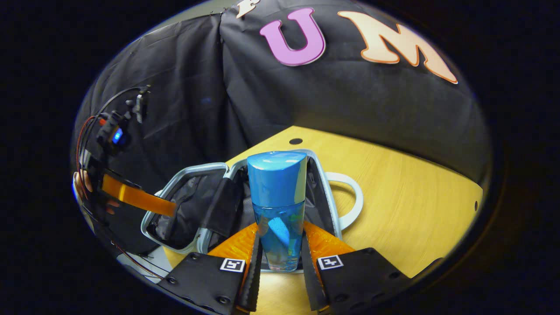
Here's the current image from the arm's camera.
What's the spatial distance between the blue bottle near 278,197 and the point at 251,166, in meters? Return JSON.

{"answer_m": 0.026}

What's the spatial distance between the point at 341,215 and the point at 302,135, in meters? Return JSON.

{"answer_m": 0.406}

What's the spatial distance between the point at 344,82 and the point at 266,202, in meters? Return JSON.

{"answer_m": 0.453}

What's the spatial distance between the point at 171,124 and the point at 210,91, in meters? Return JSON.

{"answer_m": 0.298}

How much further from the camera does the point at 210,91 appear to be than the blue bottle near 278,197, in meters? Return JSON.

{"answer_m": 0.536}

